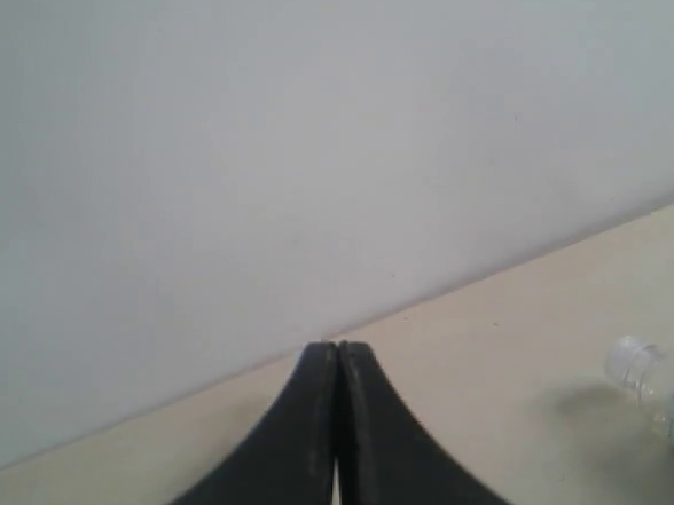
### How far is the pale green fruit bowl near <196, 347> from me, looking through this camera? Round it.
The camera can't see the pale green fruit bowl from here.

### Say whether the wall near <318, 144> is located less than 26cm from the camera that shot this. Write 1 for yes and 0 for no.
0

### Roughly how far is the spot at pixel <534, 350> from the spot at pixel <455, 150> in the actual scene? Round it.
roughly 19cm

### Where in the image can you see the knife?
I'd need a view that shows the knife, and this one doesn't.

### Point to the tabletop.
<511, 375>

